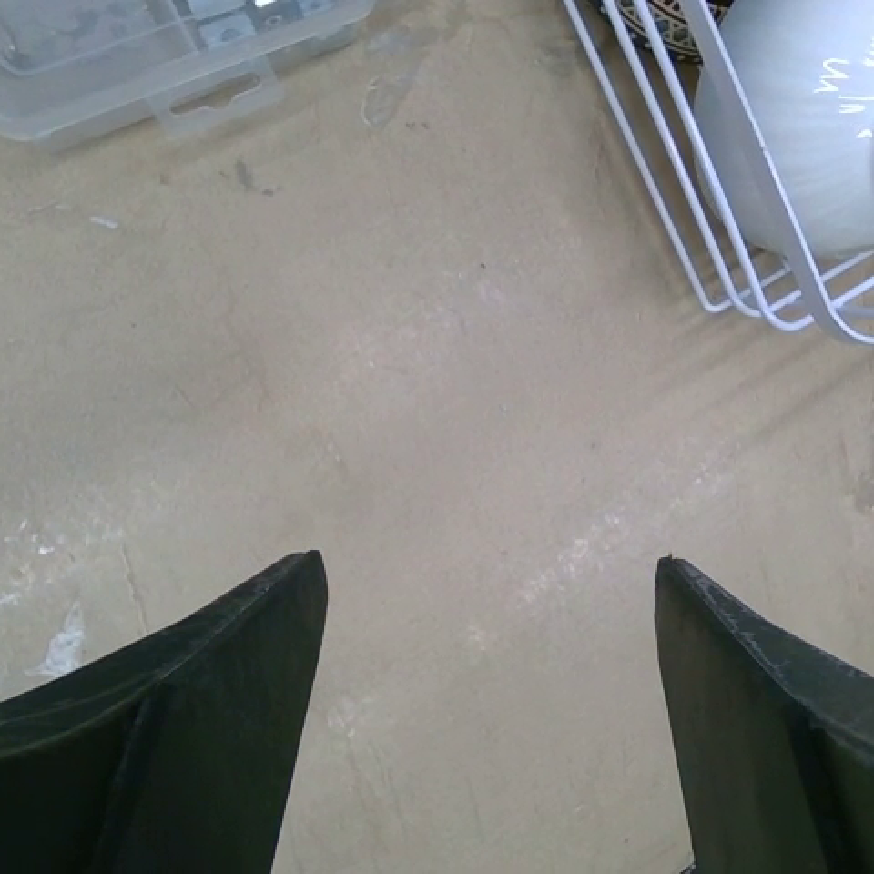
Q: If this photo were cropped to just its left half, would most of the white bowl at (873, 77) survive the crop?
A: no
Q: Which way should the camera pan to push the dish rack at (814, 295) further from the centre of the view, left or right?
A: left
